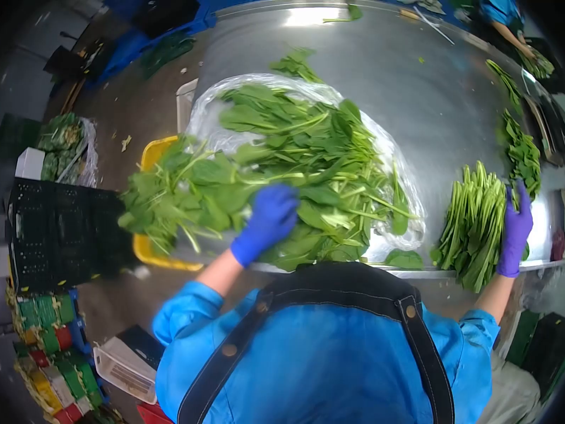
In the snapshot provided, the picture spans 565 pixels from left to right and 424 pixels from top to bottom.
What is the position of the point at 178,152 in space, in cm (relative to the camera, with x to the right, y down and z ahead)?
(-28.8, -17.2, 54.5)

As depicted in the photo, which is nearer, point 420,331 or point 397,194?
point 420,331

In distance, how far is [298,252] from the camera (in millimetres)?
506

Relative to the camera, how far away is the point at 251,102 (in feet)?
1.742

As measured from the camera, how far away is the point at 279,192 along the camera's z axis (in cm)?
38.2

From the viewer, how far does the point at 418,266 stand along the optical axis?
1.547ft

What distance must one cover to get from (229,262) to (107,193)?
1322 millimetres

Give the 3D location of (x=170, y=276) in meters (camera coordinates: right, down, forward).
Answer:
(-0.837, 0.473, 1.420)

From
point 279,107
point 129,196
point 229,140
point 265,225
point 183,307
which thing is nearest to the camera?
point 183,307

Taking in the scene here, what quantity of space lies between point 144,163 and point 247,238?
0.802m

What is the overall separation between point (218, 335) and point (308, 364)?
100 mm

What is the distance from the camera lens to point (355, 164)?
482mm

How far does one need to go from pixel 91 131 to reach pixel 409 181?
2600mm

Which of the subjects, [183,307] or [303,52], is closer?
[183,307]

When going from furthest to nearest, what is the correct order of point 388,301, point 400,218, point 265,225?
point 400,218 → point 265,225 → point 388,301

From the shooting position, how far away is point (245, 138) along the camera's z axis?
57.4 cm

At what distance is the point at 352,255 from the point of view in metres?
0.511

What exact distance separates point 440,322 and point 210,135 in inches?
26.93

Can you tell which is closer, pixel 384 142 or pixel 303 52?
pixel 384 142

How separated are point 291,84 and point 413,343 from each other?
61.6 cm

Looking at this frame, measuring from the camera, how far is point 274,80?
546 mm

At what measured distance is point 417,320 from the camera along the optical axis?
0.643 ft

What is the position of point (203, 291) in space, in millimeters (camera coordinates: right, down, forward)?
(-136, 135, 339)
